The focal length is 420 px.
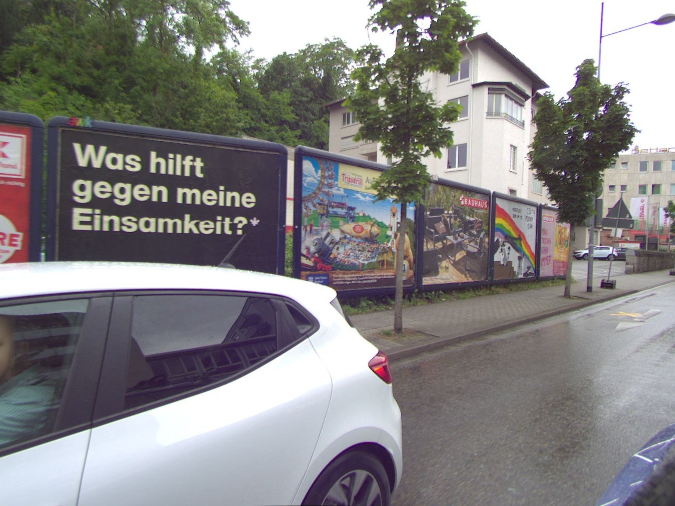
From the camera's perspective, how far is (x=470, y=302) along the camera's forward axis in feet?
35.3

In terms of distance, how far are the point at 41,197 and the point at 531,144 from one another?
43.5 ft

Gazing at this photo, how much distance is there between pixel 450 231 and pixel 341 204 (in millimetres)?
4205

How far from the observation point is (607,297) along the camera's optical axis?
45.4 ft

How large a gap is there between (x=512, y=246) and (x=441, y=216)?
14.6 ft

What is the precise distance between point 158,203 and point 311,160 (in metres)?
2.94

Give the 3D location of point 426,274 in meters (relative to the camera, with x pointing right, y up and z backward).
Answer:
(2.23, -0.53, -10.76)

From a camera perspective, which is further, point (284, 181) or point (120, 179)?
point (284, 181)

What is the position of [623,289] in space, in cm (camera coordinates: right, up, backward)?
(1055, -130, -1621)

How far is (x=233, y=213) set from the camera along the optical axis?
290 inches

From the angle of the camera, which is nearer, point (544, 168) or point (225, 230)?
point (225, 230)

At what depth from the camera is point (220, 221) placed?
726 centimetres

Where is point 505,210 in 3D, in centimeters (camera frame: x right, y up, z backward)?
(540, 134, -1389)

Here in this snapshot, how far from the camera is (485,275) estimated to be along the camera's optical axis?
42.8 feet

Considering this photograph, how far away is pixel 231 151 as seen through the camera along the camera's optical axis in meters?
7.32

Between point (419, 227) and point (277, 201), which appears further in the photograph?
point (419, 227)

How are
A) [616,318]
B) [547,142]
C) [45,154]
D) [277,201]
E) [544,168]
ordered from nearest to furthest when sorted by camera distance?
[45,154]
[277,201]
[616,318]
[547,142]
[544,168]

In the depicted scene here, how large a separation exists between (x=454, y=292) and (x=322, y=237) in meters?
5.19

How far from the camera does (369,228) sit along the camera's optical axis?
9.19 m

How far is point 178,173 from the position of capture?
22.8 ft

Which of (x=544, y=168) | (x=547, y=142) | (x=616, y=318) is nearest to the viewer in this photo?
(x=616, y=318)

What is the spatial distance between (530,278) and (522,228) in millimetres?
1838

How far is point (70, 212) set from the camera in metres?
6.26
